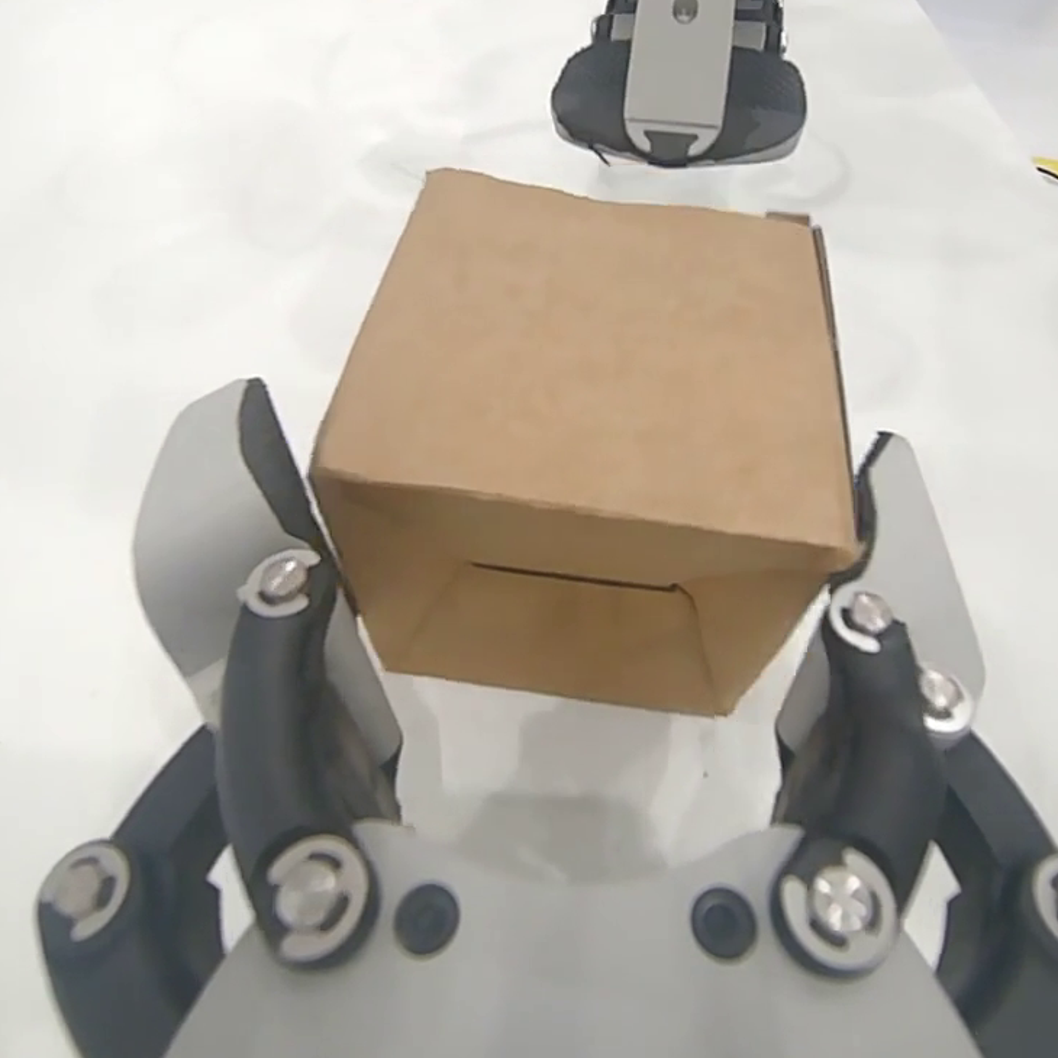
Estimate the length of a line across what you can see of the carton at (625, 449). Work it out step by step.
Real size ≈ 7.6 cm
Opposite edges: (327, 408), (853, 482)
Size in the image = √((853 - 327)² + (482 - 408)²) = 531 px
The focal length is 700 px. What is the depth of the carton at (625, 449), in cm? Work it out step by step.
Distance = focal length × real size / size in the image = 700 × 7.6 / 531 = 10.0 cm
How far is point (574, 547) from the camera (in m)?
0.101
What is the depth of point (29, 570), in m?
0.162
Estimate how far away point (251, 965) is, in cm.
5.5
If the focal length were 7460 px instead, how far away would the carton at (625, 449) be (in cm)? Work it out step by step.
Distance = focal length × real size / size in the image = 7460 × 7.6 / 531 = 106.8 cm
